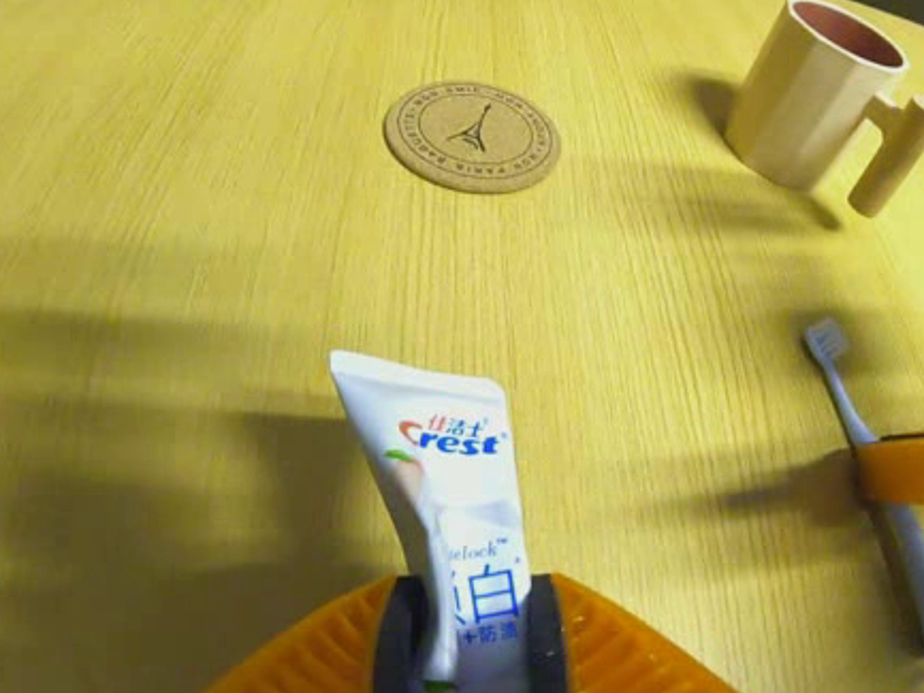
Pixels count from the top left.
### Measure the width of the round coaster located at (x=468, y=131) from the image. (in centimetres) Number only.
8.9

### Tell me which of the round coaster located at (x=468, y=131) and the toothpaste located at (x=429, y=418) is more distant from the lens.
round coaster

### Estimate the distance that separates the round coaster located at (x=468, y=131) and the toothbrush located at (x=829, y=344). (in centimetres) Number only.
21.4

